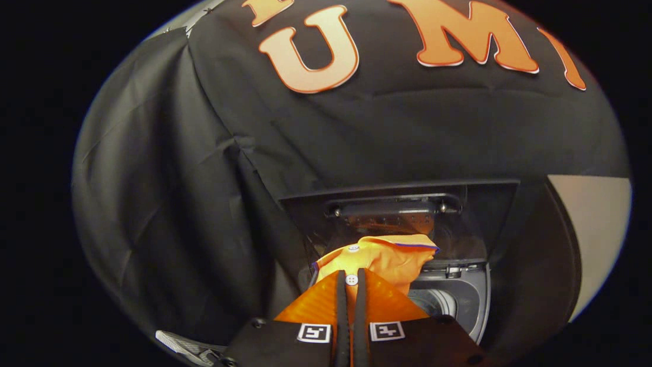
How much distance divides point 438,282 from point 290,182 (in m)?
0.671

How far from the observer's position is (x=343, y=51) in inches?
15.11

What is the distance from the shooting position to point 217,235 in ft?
2.087

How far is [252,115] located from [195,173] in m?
0.310

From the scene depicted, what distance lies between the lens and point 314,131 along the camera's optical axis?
2.026ft

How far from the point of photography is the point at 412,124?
1.501ft

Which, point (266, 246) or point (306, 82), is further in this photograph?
point (266, 246)

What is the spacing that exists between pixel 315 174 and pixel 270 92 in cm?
40.0

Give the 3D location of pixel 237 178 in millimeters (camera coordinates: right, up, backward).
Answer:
(-338, 26, -681)

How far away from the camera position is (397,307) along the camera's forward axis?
0.079 metres

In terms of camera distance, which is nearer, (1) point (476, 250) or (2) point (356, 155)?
(1) point (476, 250)

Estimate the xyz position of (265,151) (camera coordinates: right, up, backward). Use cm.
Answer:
(-23.3, 14.2, -70.8)

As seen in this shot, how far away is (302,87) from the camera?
20.26 inches

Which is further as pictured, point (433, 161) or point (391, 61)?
point (433, 161)

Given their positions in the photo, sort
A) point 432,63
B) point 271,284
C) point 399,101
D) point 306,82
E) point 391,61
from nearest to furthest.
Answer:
point 432,63 < point 391,61 < point 399,101 < point 306,82 < point 271,284

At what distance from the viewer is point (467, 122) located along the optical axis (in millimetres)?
375

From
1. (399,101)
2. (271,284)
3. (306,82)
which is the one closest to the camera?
(399,101)

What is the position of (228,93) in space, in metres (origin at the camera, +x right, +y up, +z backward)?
(-0.382, 0.392, -0.591)

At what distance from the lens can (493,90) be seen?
27.6cm

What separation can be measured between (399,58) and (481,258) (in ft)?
1.693

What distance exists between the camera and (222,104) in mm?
610

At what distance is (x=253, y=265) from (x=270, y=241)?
0.517ft

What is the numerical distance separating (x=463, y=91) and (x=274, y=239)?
3.105 feet
